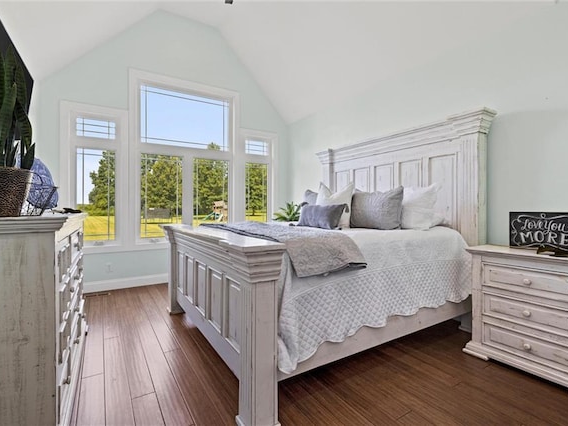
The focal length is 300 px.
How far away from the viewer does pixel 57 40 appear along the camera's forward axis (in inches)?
113

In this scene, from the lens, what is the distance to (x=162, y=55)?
4.12 metres

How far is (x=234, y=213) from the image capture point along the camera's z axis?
15.9ft

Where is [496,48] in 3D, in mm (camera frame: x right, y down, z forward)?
(1803, -1395, 2558)

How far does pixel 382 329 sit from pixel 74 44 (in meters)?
4.00

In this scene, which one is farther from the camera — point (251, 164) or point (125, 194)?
point (251, 164)

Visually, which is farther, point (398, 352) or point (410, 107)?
point (410, 107)

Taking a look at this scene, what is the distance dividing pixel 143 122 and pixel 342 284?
368 centimetres

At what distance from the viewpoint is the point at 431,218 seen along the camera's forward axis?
8.51 ft

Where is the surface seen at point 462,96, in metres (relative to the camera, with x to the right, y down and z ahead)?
(1.67, -1.09, 2.83)

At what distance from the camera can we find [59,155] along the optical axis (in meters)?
3.55

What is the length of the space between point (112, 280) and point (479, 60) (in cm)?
463

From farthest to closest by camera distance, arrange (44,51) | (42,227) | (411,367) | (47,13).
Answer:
(44,51)
(47,13)
(411,367)
(42,227)

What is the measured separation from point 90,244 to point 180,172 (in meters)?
1.48

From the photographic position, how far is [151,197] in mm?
4194

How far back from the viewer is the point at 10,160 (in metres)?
1.15

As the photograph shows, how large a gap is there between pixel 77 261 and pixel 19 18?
1833 mm

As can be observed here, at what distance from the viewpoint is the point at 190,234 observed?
2170 millimetres

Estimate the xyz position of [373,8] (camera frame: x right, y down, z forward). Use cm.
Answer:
(89, -204, 301)

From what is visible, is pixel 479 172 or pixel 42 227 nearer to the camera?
pixel 42 227

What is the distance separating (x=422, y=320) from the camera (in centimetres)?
219

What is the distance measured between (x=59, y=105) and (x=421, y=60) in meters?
4.07

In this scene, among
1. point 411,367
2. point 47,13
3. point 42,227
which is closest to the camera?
point 42,227
